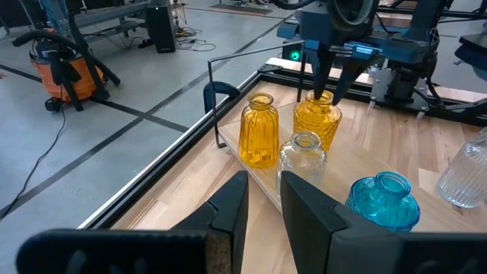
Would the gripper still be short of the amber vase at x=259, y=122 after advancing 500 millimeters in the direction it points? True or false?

False.

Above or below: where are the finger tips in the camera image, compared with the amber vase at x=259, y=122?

Below.

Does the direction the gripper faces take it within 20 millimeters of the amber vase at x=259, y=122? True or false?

False.

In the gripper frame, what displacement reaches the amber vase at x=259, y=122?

10 millimeters right, then 43 millimeters down, then 243 millimeters forward.

